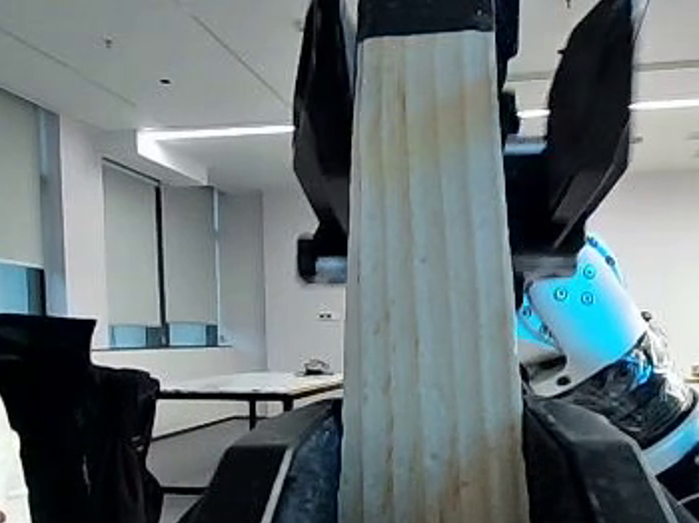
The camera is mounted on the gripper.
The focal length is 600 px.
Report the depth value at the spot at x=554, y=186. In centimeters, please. Roughly 12.9 cm from the viewpoint.
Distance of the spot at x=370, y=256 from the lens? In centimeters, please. I'd estimate 10.1 cm.
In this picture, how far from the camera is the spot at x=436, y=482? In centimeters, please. The depth is 7.9 cm.
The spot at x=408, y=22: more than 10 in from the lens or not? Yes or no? no
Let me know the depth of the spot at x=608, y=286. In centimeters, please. Estimated at 28.3 cm.
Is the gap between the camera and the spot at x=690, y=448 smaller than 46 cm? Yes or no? yes
